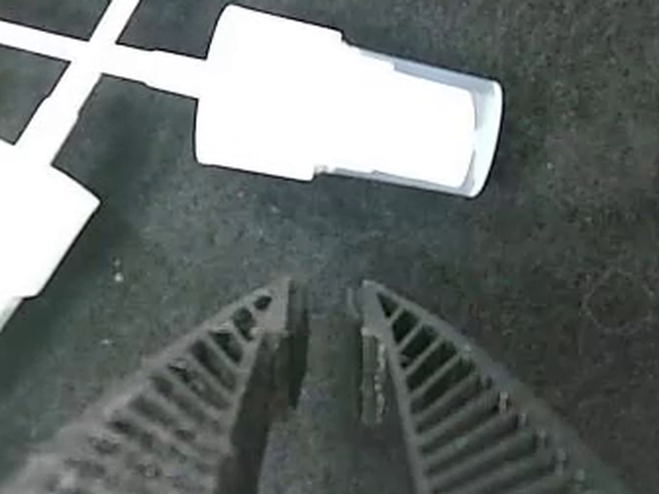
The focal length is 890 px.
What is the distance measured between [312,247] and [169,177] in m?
0.03

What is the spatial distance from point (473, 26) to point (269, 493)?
0.08 meters

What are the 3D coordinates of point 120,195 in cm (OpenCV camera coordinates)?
(-3.3, -0.8, 14.3)

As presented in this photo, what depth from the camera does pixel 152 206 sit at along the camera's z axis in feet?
0.47

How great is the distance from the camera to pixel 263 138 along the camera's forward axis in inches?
4.94

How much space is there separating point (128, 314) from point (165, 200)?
0.061ft

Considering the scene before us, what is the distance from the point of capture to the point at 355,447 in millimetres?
142

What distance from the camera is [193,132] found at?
5.57 inches

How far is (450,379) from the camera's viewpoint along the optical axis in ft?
0.36

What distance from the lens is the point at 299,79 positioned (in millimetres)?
123

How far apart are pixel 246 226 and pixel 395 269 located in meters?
0.02

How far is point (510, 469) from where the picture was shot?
0.10 meters

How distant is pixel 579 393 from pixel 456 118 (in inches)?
1.82

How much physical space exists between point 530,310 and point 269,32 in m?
0.06

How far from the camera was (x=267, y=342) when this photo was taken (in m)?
0.12

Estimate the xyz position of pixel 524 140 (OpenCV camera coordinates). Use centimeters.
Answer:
(3.0, -1.6, 13.6)

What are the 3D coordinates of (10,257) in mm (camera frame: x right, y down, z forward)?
(-45, 1, 130)

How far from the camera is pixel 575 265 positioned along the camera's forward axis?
0.445ft
